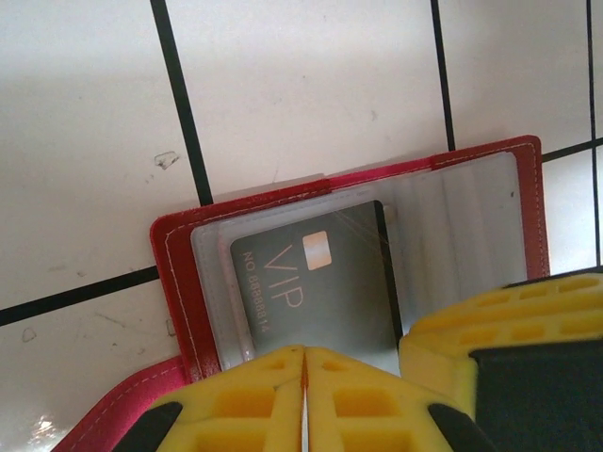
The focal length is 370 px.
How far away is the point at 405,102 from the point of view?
13.7 centimetres

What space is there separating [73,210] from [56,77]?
33 millimetres

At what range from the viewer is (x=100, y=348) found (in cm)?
10.1

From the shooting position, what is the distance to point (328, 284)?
4.72 inches

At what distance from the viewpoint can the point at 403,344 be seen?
118mm

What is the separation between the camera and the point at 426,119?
141mm

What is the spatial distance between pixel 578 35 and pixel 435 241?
0.133 meters

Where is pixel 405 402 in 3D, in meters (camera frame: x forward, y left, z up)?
(0.064, -0.018, -0.030)

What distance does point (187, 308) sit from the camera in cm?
10.5

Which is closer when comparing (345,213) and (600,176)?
(345,213)

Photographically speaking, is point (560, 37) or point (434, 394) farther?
point (560, 37)

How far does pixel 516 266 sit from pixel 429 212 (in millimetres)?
57

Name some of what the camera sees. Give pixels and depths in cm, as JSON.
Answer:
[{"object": "red card holder", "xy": [179, 273], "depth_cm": 10.3}, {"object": "dark grey credit card", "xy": [320, 282], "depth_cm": 11.9}]

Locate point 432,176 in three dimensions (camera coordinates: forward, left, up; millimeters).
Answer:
(135, -48, 19)

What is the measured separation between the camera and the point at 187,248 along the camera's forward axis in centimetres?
10.4

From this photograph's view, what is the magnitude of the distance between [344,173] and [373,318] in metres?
0.051

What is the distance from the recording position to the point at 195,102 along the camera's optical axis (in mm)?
105

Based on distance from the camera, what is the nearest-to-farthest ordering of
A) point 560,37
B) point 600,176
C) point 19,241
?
1. point 19,241
2. point 560,37
3. point 600,176
